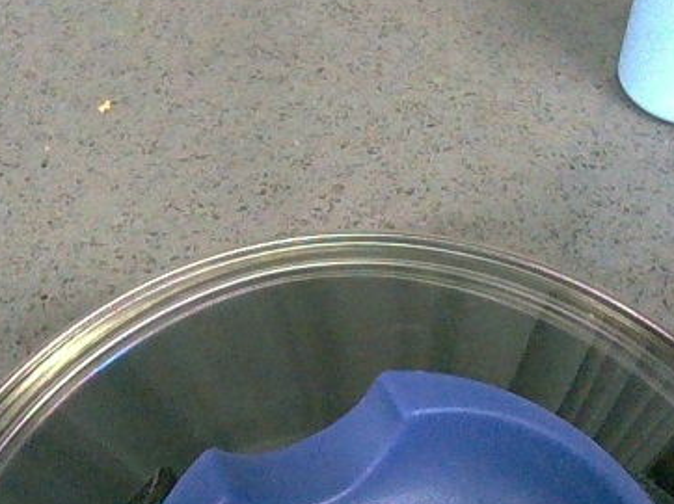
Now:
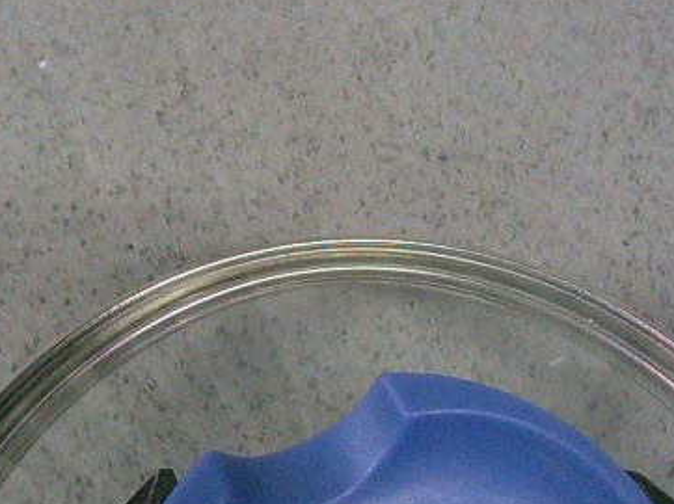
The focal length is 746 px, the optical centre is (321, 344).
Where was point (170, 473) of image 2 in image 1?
on the gripper
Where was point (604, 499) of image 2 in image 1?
on the gripper
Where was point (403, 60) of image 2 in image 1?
out of view
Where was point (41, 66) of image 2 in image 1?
out of view
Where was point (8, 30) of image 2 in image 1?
out of view
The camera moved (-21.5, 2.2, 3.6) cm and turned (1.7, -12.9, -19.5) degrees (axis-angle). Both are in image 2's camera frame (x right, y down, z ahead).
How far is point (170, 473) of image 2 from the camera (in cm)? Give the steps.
In image 1: it moves with the camera, so can't triangulate
Depth by eye ≈ 9.8 cm
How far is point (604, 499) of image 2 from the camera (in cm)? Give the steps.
In image 1: it moves with the camera, so can't triangulate
Depth by eye ≈ 7.9 cm
